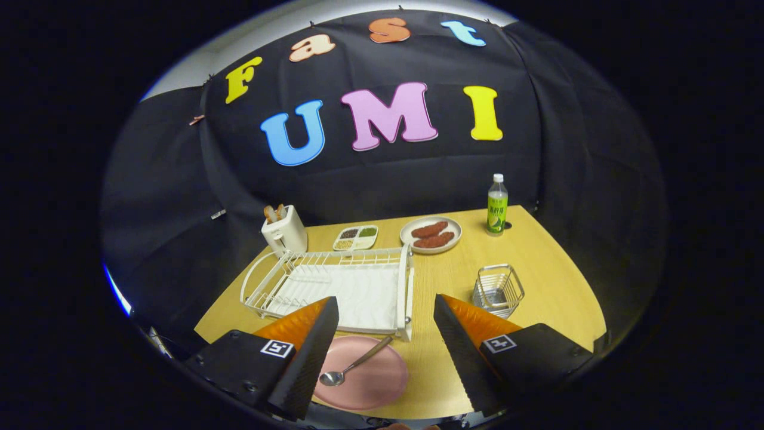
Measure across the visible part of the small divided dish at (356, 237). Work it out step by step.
True size ~ 16.0 cm
Opposite edges: (334, 240), (377, 236)
Size in pixels = sqrt((377 - 334)**2 + (240 - 236)**2) = 43 px
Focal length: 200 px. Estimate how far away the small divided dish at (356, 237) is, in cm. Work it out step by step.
Depth = focal length * true size / size in pixels = 200 * 16.0 / 43 = 74.4 cm
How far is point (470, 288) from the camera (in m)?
0.398
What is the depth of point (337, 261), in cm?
59.8
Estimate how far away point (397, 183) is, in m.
0.800
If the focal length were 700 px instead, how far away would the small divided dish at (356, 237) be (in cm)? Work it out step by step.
Depth = focal length * true size / size in pixels = 700 * 16.0 / 43 = 260.5 cm
